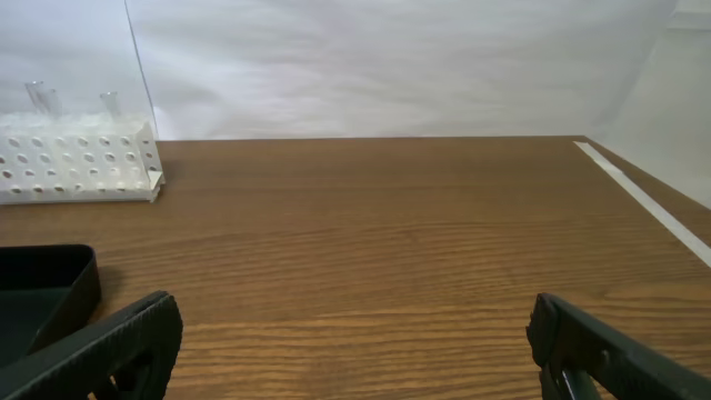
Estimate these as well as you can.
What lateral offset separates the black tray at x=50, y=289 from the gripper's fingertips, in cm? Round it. 27 centimetres to the left
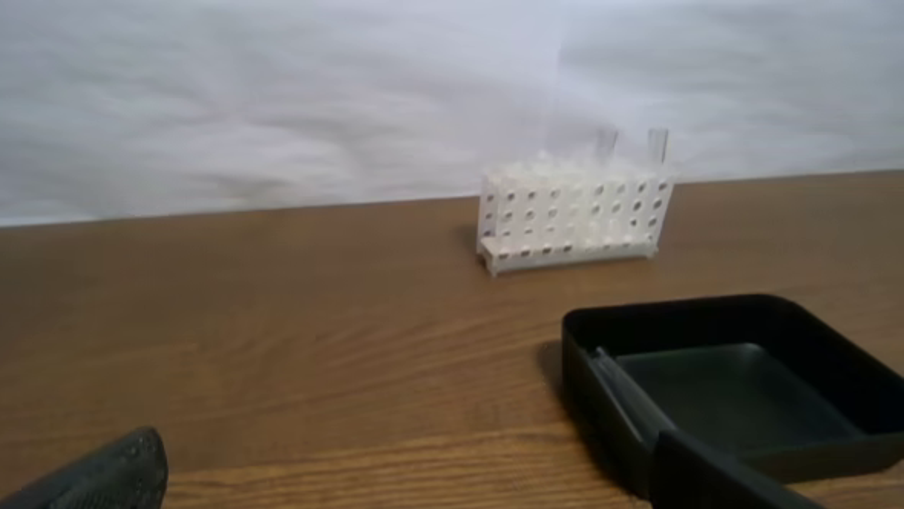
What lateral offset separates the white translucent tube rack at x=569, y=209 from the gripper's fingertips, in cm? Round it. 13 centimetres to the right
